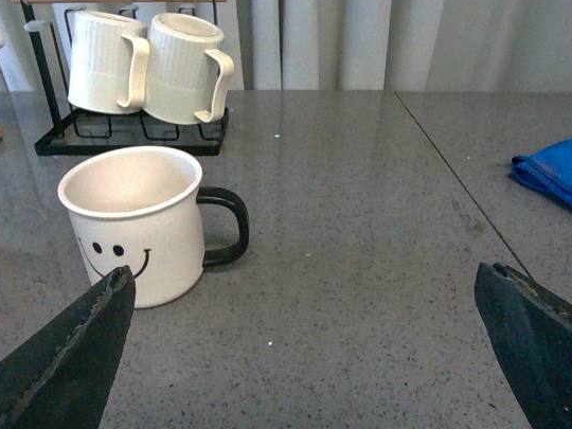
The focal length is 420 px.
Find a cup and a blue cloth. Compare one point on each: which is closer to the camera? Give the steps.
Cup: pixel (131, 198), depth ≈ 34.7 cm
Blue cloth: pixel (561, 170), depth ≈ 41.7 cm
Compare the depths: 34.7 < 41.7
Answer: cup
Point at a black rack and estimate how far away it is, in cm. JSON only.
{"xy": [79, 132], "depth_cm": 57.9}
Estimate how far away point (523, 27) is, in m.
0.705
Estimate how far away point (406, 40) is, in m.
0.706
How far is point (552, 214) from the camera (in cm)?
39.6
